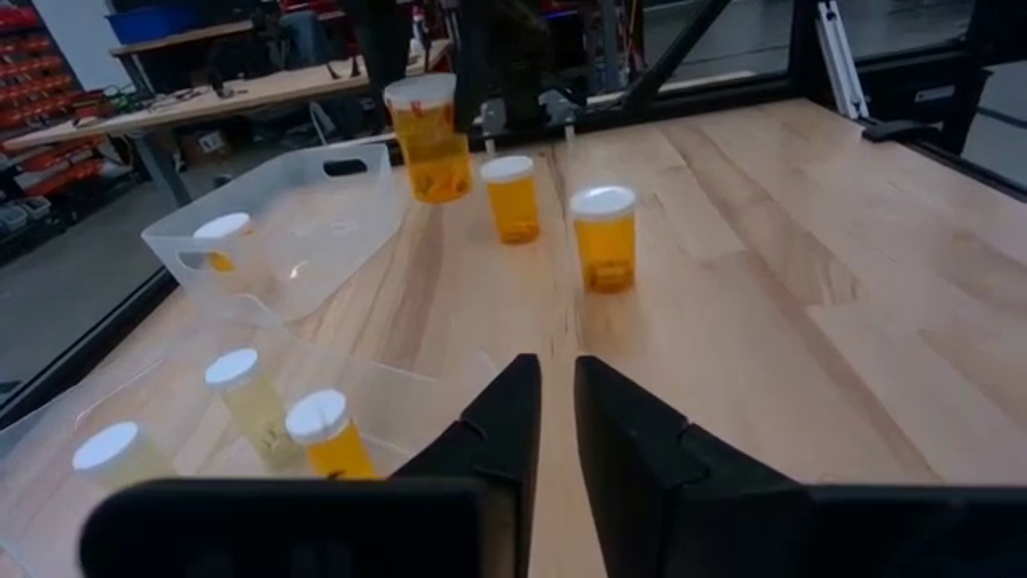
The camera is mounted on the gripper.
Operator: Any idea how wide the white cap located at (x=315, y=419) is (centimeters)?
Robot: 2.6
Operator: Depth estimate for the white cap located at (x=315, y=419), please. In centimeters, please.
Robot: 22.0
